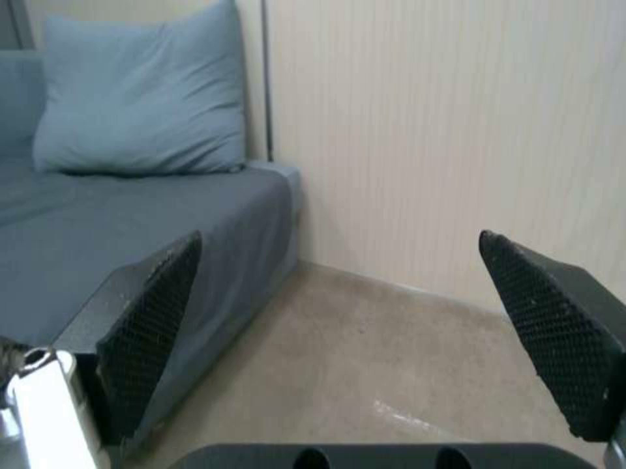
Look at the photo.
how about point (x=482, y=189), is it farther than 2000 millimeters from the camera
nope

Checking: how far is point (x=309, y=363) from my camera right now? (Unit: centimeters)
That's 84.1 centimeters.

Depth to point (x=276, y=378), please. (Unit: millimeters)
Depth: 803 millimeters.

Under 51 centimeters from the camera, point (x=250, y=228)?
nope

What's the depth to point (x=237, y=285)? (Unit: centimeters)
About 77.8 centimeters from the camera.

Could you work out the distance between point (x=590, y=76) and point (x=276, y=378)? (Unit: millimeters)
They're about 917 millimeters apart.

